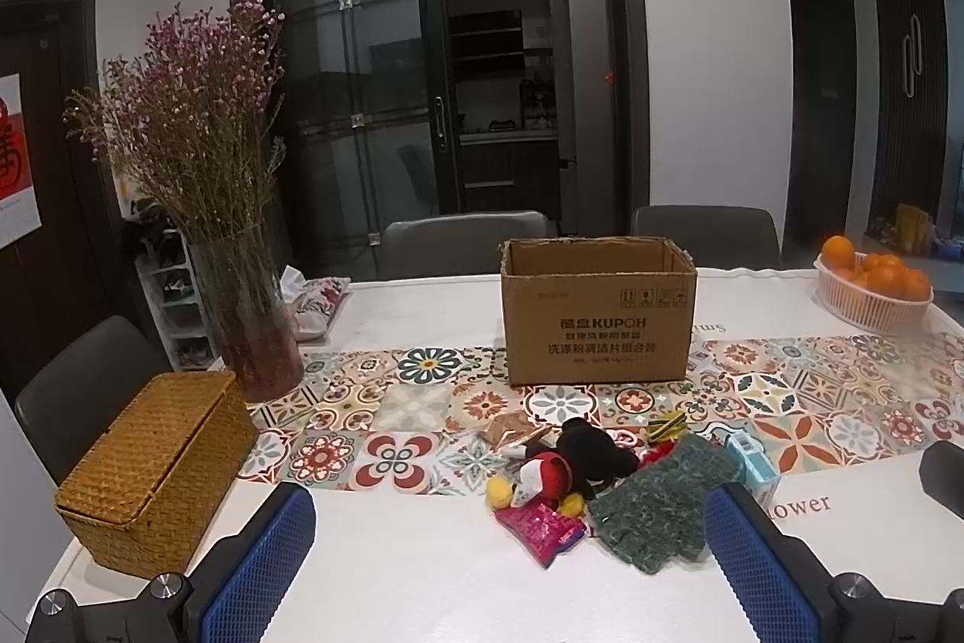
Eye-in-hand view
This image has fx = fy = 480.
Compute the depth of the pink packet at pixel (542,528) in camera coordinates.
0.395 m.

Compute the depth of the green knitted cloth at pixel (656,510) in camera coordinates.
0.373 m.

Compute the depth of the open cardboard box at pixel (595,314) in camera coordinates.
0.557 m.

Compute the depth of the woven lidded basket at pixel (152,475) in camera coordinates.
0.361 m.

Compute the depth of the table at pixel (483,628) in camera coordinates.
0.333 m.

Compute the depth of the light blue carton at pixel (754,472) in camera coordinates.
0.385 m.

